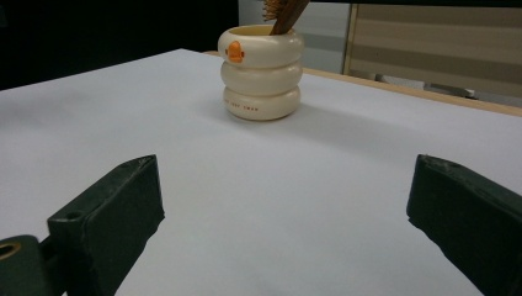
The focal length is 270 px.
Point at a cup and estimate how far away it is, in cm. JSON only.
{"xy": [261, 73], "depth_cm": 30.1}
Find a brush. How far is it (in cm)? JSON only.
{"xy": [286, 12], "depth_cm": 27.3}
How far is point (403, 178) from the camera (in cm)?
23.8
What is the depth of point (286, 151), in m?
0.280
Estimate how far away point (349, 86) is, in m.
0.429
